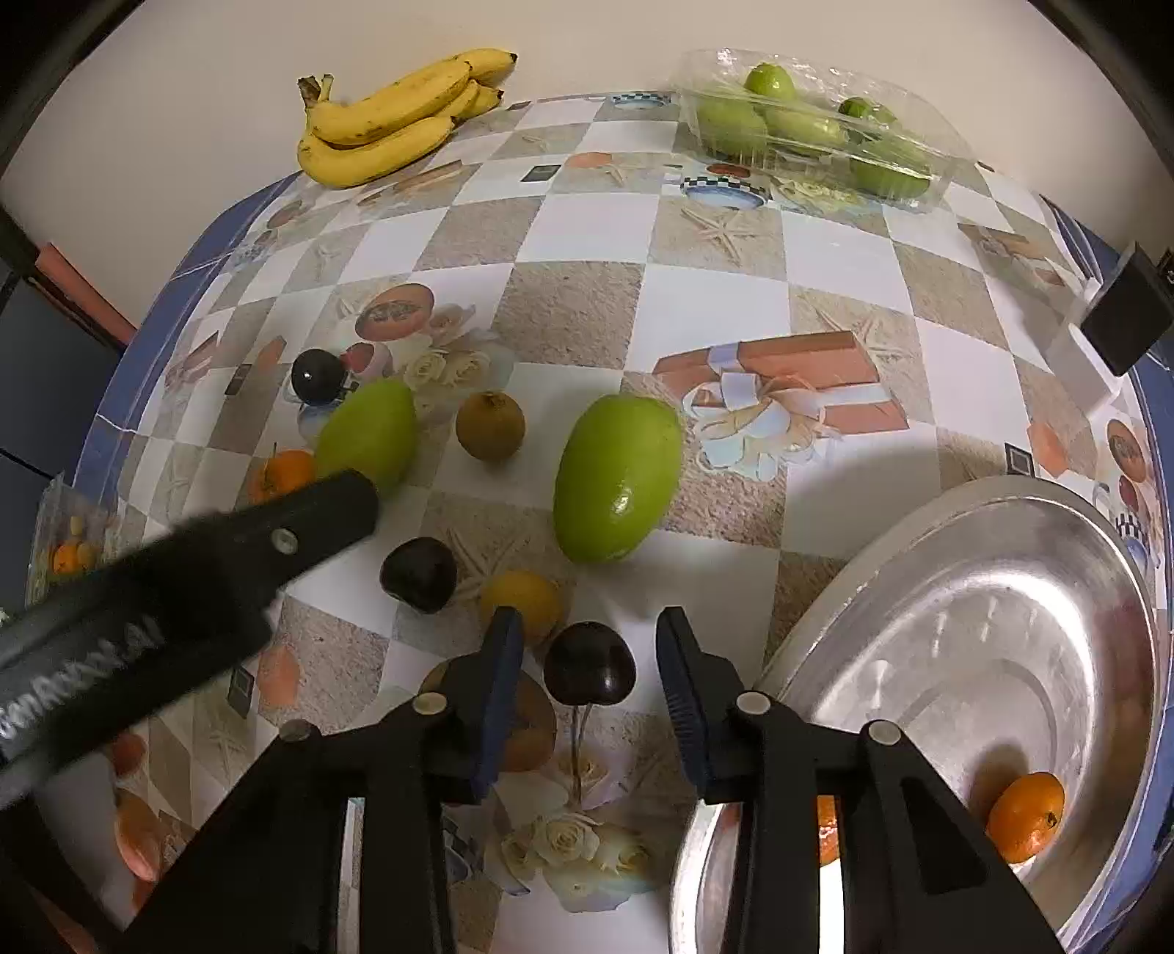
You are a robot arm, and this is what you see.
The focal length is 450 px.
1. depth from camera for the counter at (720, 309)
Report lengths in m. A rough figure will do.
0.17m
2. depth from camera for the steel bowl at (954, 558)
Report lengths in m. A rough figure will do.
0.11m
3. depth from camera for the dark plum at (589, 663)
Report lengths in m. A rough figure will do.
0.12m
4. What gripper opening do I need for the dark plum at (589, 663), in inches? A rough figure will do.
1in
